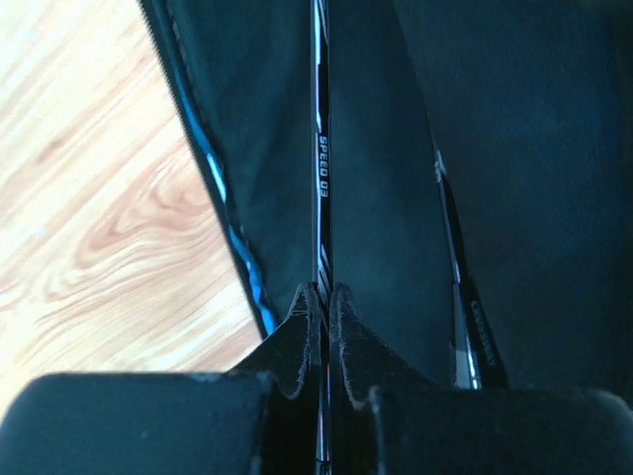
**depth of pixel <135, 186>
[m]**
approx. 0.280 m

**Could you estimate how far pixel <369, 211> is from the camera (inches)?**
approx. 10.1 in

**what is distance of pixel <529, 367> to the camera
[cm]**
approx. 24.6 cm

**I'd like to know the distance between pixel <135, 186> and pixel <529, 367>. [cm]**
approx. 26.8 cm

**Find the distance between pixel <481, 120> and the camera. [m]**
approx. 0.235 m

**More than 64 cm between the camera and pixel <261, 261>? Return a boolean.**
false

